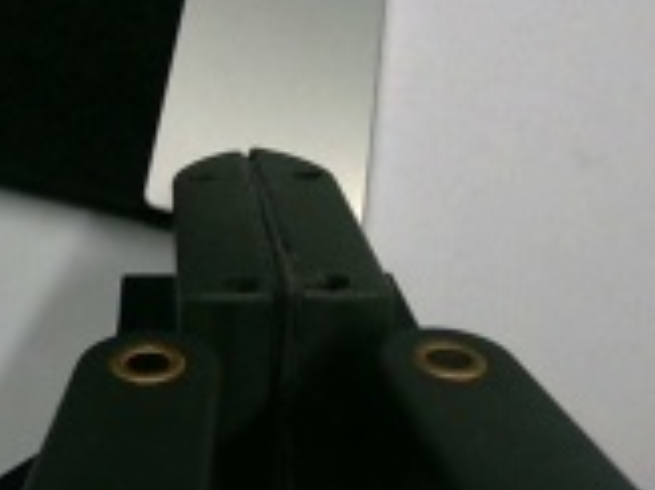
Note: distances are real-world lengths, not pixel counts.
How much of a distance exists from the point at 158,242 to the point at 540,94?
0.073 meters

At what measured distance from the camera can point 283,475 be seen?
8.5 centimetres

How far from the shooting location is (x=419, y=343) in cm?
8.1

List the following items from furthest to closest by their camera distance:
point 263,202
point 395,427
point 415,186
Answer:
1. point 415,186
2. point 263,202
3. point 395,427

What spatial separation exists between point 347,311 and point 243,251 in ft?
0.044

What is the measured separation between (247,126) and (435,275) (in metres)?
0.034

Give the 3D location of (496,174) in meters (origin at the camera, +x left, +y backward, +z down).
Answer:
(-0.024, -0.136, -0.010)

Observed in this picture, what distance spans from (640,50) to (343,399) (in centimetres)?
10.0

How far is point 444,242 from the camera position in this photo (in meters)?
0.127

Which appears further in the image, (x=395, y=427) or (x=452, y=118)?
(x=452, y=118)

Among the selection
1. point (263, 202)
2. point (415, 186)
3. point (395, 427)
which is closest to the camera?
point (395, 427)

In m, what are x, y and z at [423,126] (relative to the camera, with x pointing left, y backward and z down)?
(-0.014, -0.134, -0.018)

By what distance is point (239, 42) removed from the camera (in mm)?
119

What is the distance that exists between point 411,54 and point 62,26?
0.056 m

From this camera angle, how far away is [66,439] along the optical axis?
0.064 metres

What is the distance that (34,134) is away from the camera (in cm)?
10.0

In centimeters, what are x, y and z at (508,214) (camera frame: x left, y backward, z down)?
(-2.6, -13.3, -0.4)

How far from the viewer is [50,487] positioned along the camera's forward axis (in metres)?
0.059

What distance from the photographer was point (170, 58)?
0.113 meters

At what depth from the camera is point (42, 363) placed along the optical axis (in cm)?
9.3

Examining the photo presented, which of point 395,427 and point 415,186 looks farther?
point 415,186

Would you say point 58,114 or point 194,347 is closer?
point 194,347
